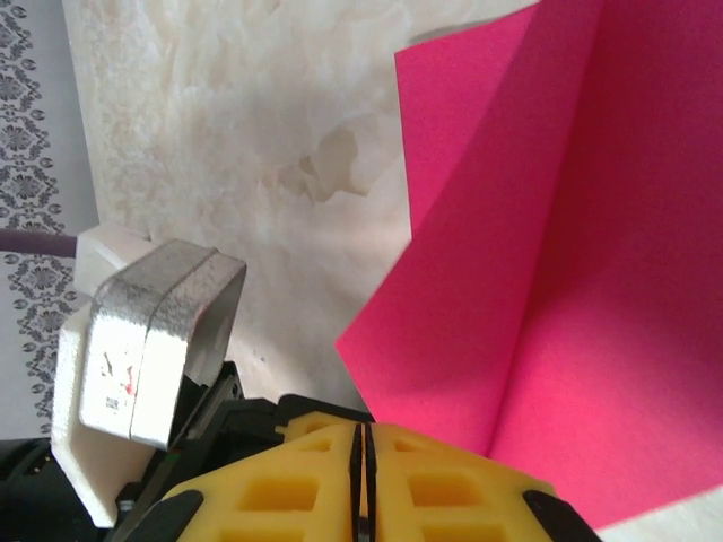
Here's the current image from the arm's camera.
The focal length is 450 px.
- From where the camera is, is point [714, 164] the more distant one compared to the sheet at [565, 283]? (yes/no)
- No
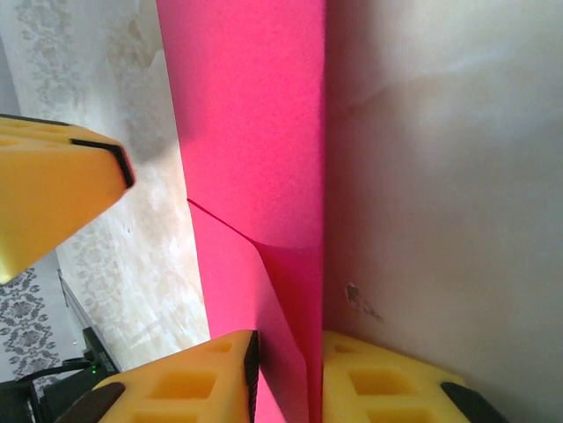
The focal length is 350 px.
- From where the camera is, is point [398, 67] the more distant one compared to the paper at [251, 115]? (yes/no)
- No
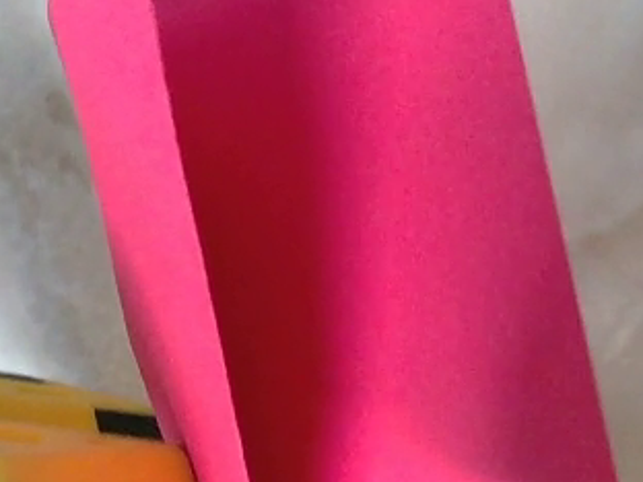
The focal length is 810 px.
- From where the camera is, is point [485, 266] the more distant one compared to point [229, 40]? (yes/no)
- No
